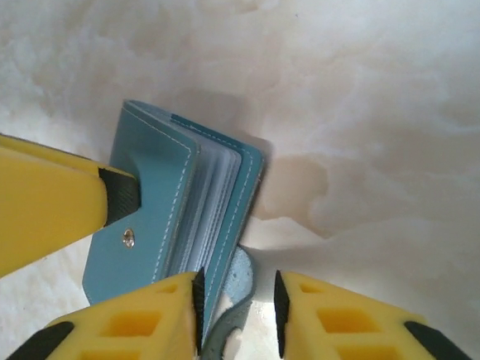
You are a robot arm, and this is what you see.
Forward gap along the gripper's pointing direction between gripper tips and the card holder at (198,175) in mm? 34
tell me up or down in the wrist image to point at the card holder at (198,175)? up
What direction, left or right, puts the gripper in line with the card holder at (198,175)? left
